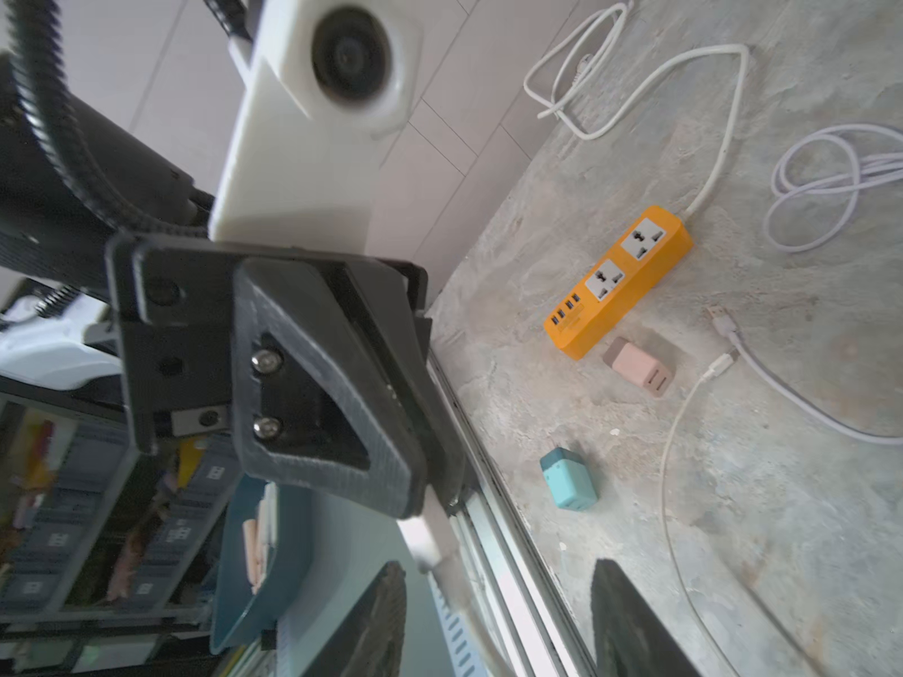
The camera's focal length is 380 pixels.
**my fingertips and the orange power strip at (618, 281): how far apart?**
33.0 centimeters in a straight line.

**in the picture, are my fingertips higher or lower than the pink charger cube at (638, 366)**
In the picture, the fingertips appear lower than the pink charger cube at (638, 366).

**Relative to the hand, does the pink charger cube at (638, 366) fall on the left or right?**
Right, as far as I can tell.

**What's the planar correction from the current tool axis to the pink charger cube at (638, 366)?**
It's 11.6 centimeters to the right and 6.0 centimeters down.

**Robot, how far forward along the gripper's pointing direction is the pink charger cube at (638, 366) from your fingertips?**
Looks like 22.2 centimeters.

